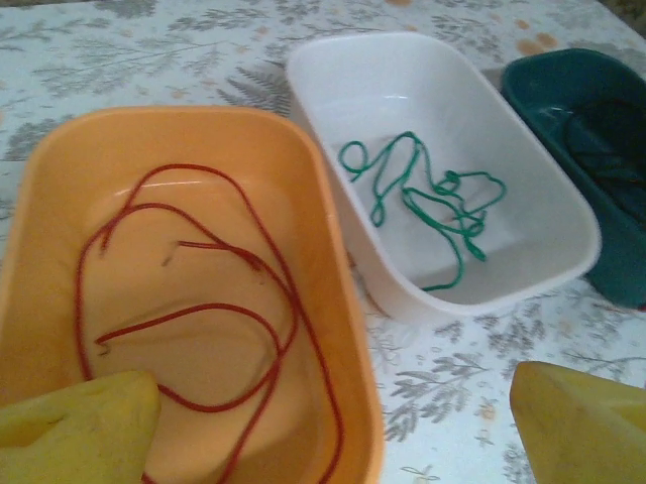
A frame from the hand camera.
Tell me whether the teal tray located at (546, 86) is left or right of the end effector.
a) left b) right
b
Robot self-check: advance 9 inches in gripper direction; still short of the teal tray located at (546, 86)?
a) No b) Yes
b
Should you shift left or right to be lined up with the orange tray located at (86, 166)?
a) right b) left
b
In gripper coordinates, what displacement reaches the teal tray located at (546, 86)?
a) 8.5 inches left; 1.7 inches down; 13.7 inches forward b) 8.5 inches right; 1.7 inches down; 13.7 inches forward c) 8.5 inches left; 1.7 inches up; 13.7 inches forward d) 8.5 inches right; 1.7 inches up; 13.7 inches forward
d
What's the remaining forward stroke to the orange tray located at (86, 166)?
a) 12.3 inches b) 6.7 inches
b
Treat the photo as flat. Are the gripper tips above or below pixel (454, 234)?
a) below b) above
a
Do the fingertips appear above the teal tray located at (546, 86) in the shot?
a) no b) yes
a
